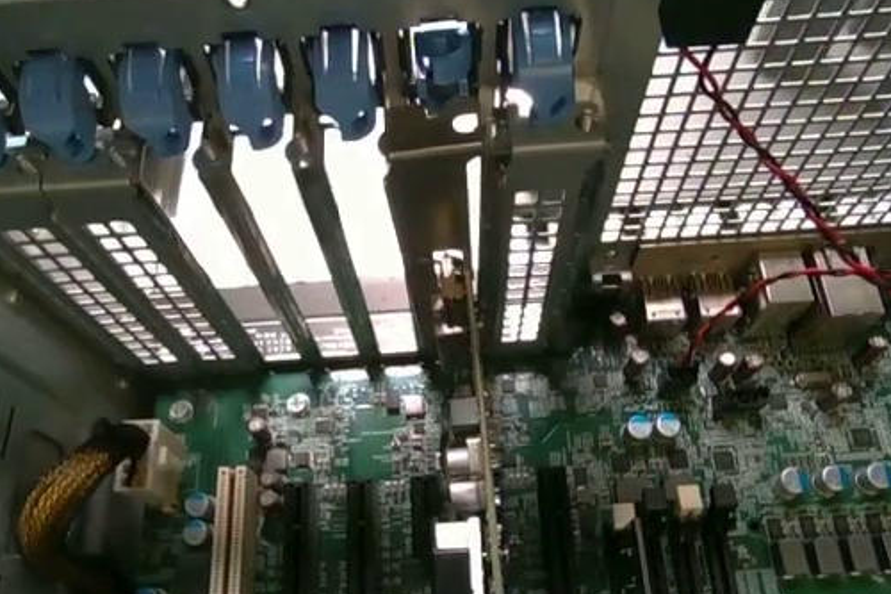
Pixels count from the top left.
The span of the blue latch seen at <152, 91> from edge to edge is 1.3 cm.
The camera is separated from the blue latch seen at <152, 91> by 14.0 cm.
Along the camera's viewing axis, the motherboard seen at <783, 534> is 21.8 cm out.
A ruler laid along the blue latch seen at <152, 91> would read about 2.1 cm.
